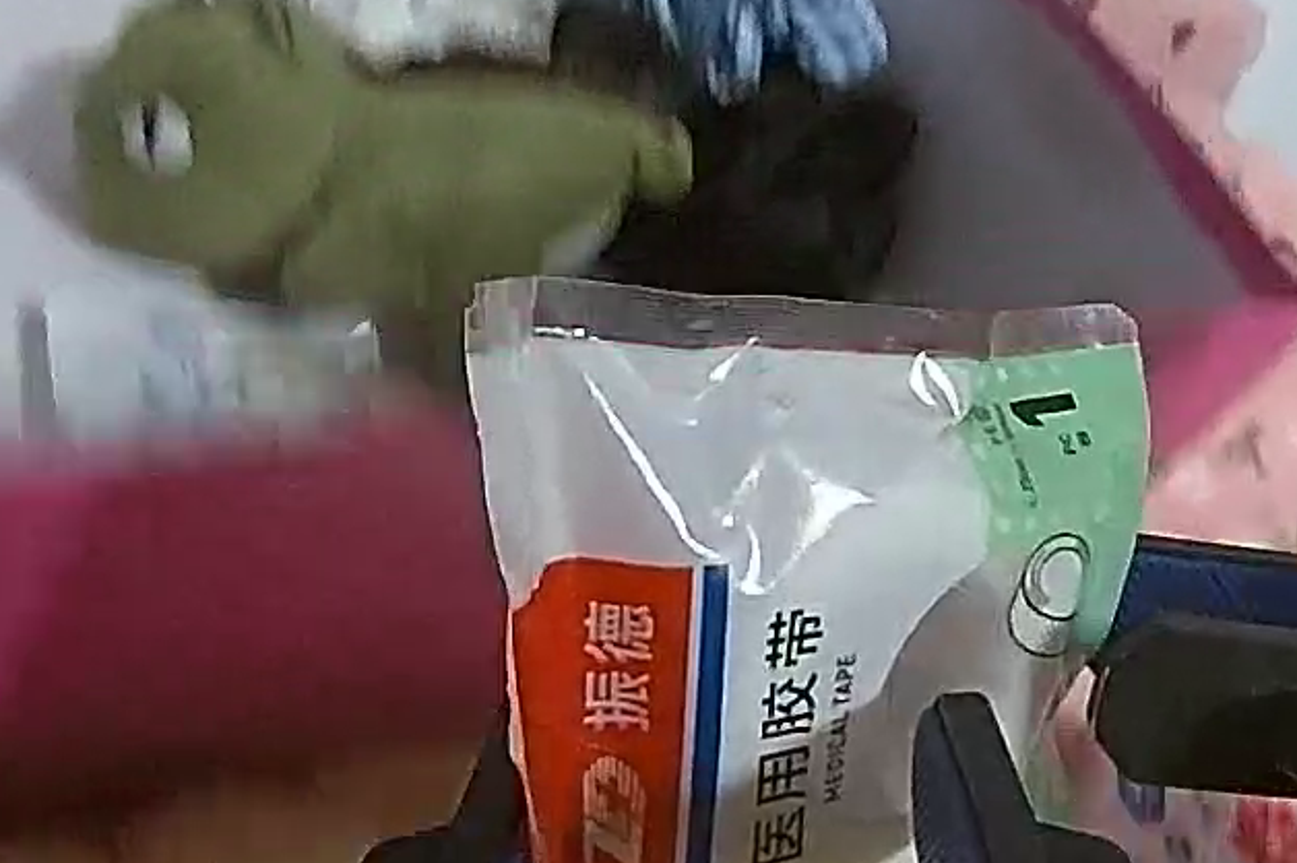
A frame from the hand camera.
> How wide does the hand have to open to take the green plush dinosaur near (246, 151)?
5.2cm.
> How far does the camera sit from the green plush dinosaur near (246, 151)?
23.7cm.
